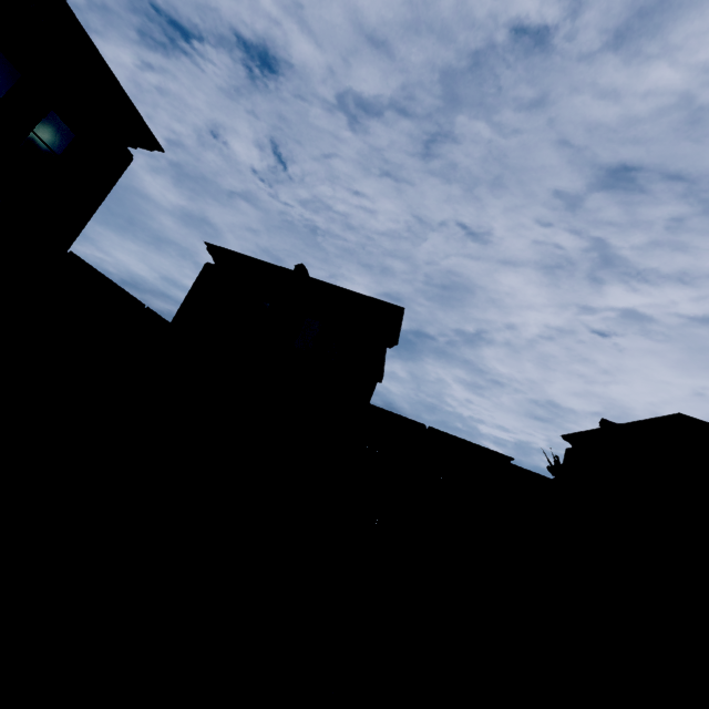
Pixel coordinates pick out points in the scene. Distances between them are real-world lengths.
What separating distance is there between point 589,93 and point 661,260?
39256 millimetres

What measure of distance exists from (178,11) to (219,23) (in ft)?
27.4

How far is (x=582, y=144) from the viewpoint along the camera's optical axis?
79.0 metres

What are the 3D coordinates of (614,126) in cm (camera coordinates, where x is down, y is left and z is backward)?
(-4921, -5615, -7662)

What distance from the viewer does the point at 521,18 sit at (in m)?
75.6

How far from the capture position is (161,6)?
75.6 meters

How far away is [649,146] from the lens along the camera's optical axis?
74875 mm

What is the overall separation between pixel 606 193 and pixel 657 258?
59.3 ft

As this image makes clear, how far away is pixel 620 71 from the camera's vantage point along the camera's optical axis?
7375 cm

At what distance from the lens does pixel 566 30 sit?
244ft

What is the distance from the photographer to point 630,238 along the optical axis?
78438 millimetres

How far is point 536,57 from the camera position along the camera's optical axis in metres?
77.3

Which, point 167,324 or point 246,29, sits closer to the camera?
point 167,324

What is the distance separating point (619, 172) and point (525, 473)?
3583 inches

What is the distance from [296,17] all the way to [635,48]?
71.6 meters

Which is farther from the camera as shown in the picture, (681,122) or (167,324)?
(681,122)

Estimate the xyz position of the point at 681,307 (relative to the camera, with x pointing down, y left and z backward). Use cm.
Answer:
(-1004, -6978, -7556)

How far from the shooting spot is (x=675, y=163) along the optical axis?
73688 millimetres

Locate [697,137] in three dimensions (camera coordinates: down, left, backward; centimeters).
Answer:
(-4376, -6927, -7162)

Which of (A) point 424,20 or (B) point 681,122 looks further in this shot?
(A) point 424,20

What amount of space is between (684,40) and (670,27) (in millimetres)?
3676
